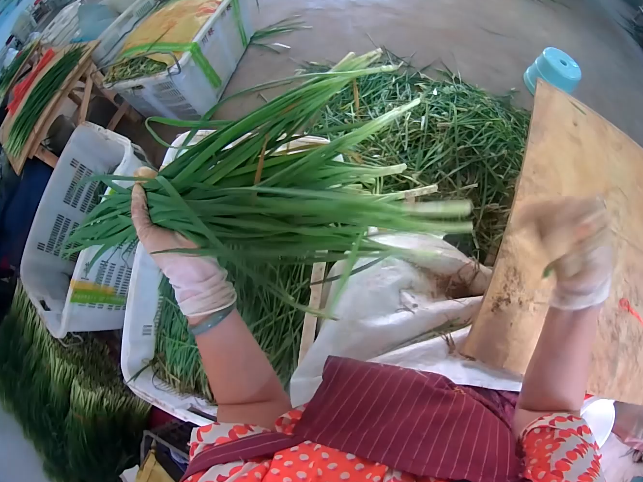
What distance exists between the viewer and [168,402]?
53.9 cm

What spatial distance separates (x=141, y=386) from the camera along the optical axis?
21.94 inches

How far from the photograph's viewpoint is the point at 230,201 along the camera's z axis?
253mm

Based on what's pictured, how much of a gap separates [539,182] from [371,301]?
0.349 metres

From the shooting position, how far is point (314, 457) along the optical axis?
0.196 m

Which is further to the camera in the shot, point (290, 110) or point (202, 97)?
point (202, 97)

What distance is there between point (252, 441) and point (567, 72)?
148.0 centimetres

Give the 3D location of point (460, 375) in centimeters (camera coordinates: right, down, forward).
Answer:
(18.0, 18.6, 34.1)

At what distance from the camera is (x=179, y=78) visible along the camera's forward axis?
81.5 centimetres

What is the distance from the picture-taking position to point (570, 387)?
8.22 inches

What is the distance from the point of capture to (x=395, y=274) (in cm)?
45.1

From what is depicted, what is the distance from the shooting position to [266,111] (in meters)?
0.242

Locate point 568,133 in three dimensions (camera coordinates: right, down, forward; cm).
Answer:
(47.8, -20.9, 40.5)

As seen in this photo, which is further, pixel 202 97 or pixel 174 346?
pixel 202 97

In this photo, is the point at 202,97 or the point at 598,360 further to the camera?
the point at 202,97

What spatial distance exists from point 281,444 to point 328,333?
0.251 metres

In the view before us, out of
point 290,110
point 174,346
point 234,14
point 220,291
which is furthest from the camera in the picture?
point 234,14

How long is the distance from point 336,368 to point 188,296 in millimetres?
169

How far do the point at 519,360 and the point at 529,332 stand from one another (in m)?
0.047

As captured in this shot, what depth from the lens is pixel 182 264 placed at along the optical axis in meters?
0.273

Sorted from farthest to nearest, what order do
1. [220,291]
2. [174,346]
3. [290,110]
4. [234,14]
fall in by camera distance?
1. [234,14]
2. [174,346]
3. [220,291]
4. [290,110]

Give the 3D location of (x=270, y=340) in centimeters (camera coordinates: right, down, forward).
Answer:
(-12.0, 22.3, 63.9)

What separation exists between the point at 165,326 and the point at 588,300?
81.6cm
